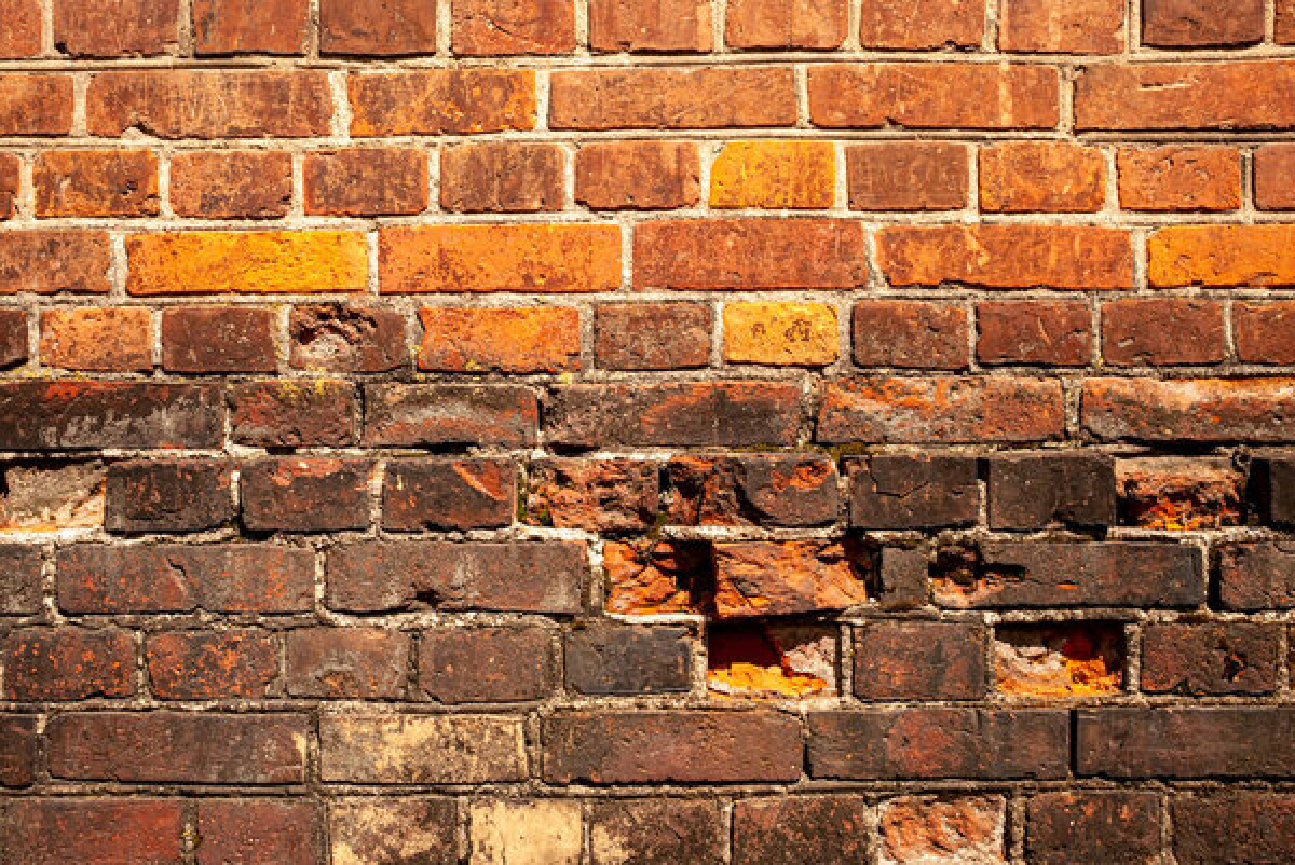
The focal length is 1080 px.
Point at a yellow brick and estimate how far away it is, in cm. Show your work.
Location: (247, 262)
Endpoints: (130, 264), (367, 262)
Span in pixels = sqrt((367 - 130)^2 + (264 - 262)^2) = 237 px
Actual span: about 21.8 cm
Depth = focal length * actual span / span in pixels = 1080 * 21.8 / 237 = 99.3 cm
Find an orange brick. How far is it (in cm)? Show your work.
Location: (1006, 255)
Endpoints: (879, 253), (1132, 259)
Span in pixels = sqrt((1132 - 879)^2 + (259 - 253)^2) = 253 px
Actual span: about 23.2 cm
Depth = focal length * actual span / span in pixels = 1080 * 23.2 / 253 = 99.0 cm
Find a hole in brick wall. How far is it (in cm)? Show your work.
Location: (1060, 658)
Endpoints: (996, 661), (1123, 658)
Span in pixels = sqrt((1123 - 996)^2 + (661 - 658)^2) = 127 px
Actual span: about 12.0 cm
Depth = focal length * actual span / span in pixels = 1080 * 12.0 / 127 = 102.0 cm
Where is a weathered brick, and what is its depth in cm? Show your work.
Location: (178, 747)
Endpoints: (46, 745), (305, 749)
Span in pixels = sqrt((305 - 46)^2 + (749 - 745)^2) = 259 px
Actual span: about 23.6 cm
Depth = focal length * actual span / span in pixels = 1080 * 23.6 / 259 = 98.4 cm
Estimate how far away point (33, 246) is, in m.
0.99
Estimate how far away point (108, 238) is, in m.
0.99
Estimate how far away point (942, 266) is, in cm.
98.9
